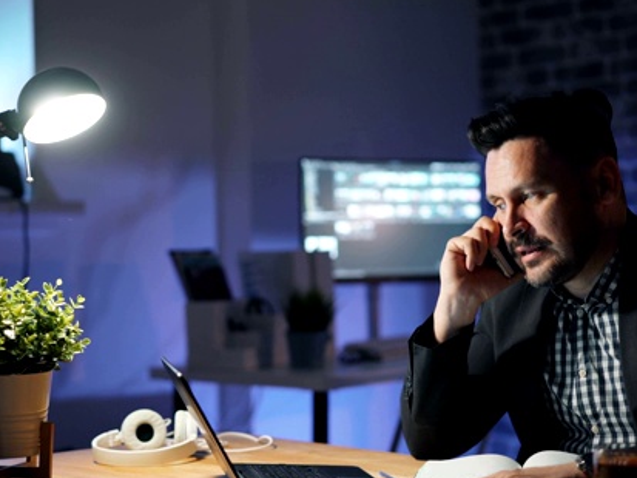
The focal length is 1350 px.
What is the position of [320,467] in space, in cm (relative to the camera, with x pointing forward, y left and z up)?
(223, 0, -38)

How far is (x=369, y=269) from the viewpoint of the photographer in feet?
15.5

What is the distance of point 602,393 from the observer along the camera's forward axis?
2236 mm

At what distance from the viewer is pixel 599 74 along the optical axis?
5.30m

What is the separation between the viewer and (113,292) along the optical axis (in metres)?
4.34

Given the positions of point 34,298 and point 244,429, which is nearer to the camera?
point 34,298

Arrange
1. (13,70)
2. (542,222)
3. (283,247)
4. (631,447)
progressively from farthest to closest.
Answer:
(283,247)
(13,70)
(542,222)
(631,447)

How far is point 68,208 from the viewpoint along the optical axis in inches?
164

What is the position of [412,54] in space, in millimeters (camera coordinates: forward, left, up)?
(5402, -378, 740)

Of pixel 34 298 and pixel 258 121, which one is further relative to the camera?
pixel 258 121

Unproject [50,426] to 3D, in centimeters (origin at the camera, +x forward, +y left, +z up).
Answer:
(217, 43, -30)

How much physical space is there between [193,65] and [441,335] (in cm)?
248

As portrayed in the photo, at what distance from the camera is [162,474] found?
2.28 metres

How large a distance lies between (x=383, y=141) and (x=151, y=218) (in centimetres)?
118

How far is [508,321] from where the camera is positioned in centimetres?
239

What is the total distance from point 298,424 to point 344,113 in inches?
46.8

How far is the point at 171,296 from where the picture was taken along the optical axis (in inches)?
179

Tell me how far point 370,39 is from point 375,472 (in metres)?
3.23

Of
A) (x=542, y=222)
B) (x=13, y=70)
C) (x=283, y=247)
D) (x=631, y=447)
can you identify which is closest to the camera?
(x=631, y=447)

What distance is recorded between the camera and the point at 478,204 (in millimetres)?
5041

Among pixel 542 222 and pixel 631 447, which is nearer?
pixel 631 447

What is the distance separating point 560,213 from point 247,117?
2.60 m

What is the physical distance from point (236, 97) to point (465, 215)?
0.98 meters
